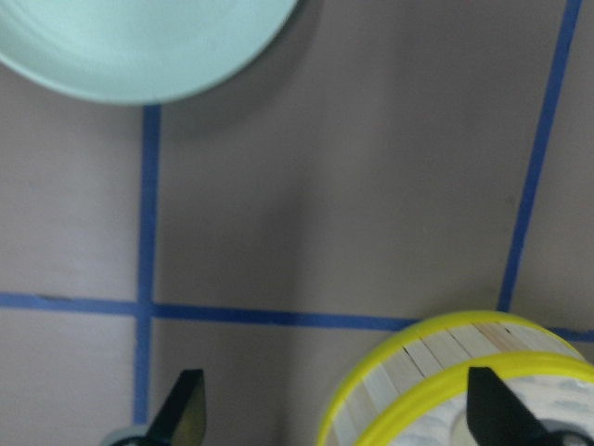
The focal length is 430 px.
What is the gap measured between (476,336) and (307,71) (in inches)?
7.41

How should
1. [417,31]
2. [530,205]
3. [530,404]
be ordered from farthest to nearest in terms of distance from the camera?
1. [530,205]
2. [417,31]
3. [530,404]

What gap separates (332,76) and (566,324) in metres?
0.240

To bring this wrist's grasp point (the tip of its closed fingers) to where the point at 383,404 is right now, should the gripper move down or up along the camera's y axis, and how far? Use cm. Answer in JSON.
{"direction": "down", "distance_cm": 4.2}

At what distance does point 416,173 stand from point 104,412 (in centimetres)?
25.6

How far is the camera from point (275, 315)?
0.923 feet

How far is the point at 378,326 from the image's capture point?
290mm

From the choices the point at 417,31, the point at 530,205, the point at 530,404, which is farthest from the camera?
the point at 530,205

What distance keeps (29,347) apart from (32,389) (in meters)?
0.029

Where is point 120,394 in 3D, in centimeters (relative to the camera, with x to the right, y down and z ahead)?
(-11.9, 11.3, 28.1)

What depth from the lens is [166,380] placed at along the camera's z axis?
283mm

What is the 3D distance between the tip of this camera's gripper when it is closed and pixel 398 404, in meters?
0.088

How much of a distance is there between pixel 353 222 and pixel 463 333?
0.097 metres

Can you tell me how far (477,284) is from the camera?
29.2cm

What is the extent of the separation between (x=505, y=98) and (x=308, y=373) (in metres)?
0.219

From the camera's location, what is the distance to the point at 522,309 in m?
0.300

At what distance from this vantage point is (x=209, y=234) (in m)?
0.266

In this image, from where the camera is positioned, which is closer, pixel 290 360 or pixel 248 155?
pixel 248 155

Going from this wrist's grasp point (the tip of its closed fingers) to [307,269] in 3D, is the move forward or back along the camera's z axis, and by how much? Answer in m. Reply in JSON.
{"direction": "forward", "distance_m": 0.117}

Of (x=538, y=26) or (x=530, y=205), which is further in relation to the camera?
(x=530, y=205)

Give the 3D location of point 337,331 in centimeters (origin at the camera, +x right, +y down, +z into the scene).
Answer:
(2.4, 7.3, 28.8)

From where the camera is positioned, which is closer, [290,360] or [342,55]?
[342,55]

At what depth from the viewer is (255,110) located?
0.829 ft

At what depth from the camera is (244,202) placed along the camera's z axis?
0.264m

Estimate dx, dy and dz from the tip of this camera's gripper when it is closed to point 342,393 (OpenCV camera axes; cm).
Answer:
(1.5, 5.2, 11.6)

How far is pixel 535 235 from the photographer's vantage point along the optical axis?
0.289m

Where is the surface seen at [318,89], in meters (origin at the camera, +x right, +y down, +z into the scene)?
(0.011, -0.078, 0.254)
